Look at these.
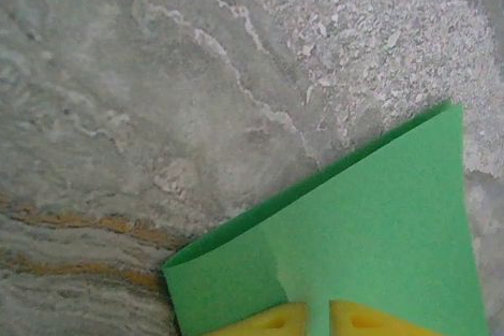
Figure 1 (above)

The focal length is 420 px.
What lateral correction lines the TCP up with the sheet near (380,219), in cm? right by 1.7 cm
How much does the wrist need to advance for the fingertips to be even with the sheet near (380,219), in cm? 2.6 cm
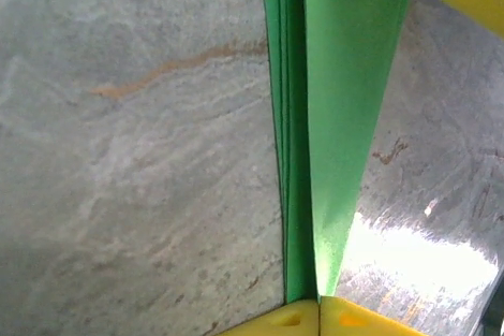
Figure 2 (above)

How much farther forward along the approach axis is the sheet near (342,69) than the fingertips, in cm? 1.2 cm
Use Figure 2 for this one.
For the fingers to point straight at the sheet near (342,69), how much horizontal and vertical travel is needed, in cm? right by 0.5 cm, then up by 5.4 cm
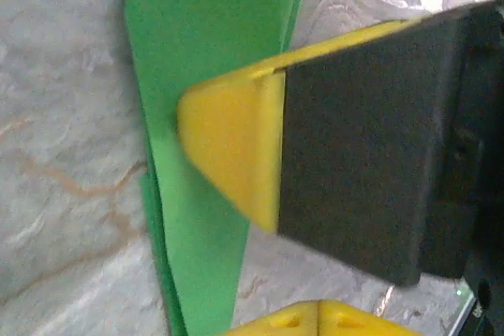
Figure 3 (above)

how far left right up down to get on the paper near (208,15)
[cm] left by 3.1 cm, then up by 5.9 cm
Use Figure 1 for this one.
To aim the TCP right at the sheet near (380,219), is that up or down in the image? up
